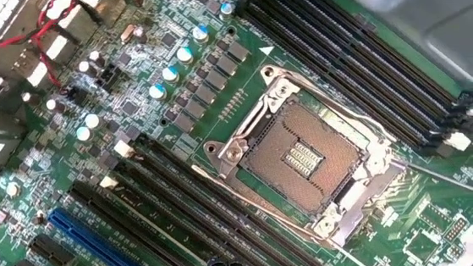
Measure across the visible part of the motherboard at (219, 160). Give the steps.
Physical size: about 26.8 cm
Opposite edges: (1, 172), (466, 147)
Size in the image = sqrt((466 - 1)^2 + (172 - 147)^2) = 466 px
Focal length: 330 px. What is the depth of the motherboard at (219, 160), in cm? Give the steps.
Depth = focal length * physical size / size in the image = 330 * 26.8 / 466 = 19.0 cm
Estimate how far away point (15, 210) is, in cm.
20.4
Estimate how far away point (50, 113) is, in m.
0.199
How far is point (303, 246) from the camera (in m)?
0.202
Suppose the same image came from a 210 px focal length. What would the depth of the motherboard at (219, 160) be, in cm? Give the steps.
Depth = focal length * physical size / size in the image = 210 * 26.8 / 466 = 12.1 cm
